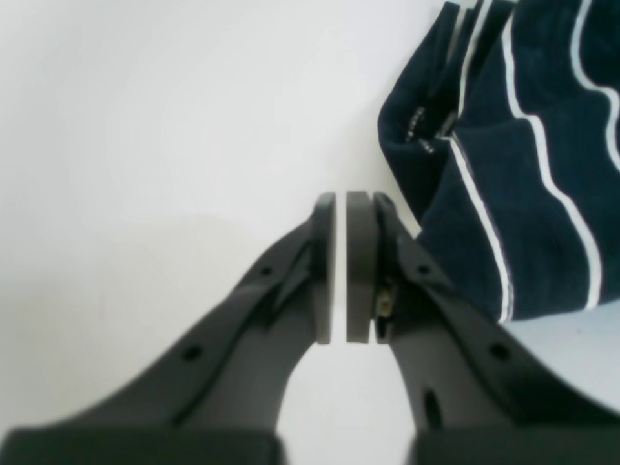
the spot at [372, 414] observed depth: 6 inches
the spot at [514, 147] depth from viewpoint: 4 inches
camera-to-spot at [373, 153] distance: 7 inches
